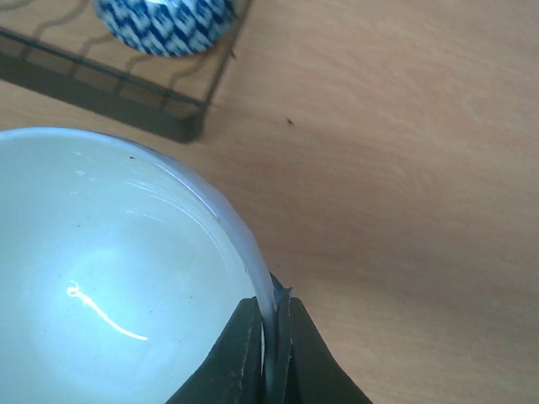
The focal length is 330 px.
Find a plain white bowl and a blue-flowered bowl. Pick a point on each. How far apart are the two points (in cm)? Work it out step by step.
Plain white bowl: pixel (130, 263), depth ≈ 13.6 cm
Blue-flowered bowl: pixel (156, 27), depth ≈ 24.0 cm
Difference across the image ≈ 15.4 cm
Depth difference = 24.0 - 13.6 = 10.4 cm
Distance = sqrt(difference across the image^2 + depth difference^2) = sqrt(15.4^2 + 10.4^2) = 18.6 cm
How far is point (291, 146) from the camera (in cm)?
29.8
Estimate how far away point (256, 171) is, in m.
0.288
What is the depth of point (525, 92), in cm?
36.2
